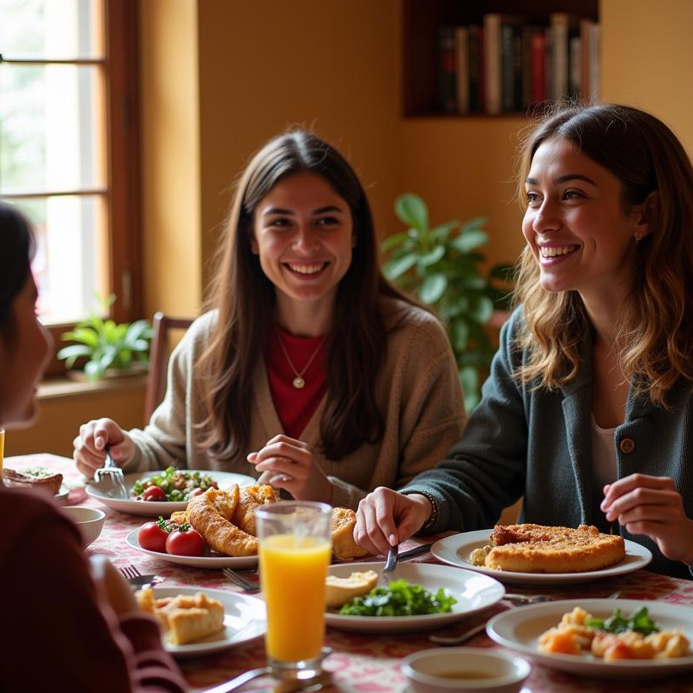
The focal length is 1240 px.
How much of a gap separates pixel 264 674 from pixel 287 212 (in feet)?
4.31

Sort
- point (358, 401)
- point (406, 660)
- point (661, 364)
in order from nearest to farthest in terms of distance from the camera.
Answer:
point (406, 660) < point (661, 364) < point (358, 401)

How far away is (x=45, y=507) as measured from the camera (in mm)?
1080

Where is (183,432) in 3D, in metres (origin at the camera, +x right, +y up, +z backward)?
(-0.34, -0.18, -2.61)

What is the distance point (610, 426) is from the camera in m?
2.13

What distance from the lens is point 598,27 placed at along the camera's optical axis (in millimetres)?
4066

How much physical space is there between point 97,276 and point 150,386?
1196mm

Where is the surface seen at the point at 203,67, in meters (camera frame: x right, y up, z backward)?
(-0.45, 0.89, -3.94)

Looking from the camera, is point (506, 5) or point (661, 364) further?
point (506, 5)

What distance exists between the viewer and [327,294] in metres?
2.58

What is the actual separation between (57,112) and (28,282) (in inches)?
115

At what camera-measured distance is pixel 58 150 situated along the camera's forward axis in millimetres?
3992

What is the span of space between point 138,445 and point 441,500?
2.45ft

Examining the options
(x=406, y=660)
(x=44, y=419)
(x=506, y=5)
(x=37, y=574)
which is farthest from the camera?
(x=506, y=5)

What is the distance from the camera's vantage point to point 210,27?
12.9 ft

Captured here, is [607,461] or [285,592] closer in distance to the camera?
[285,592]

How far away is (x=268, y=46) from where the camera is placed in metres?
4.12

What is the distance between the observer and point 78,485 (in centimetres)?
229

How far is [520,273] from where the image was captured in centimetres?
236

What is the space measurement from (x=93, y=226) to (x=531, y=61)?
159cm

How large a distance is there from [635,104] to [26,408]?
2955mm

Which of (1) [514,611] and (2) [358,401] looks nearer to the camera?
(1) [514,611]

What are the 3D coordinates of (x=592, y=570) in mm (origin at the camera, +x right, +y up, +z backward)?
(333, -304, -1695)
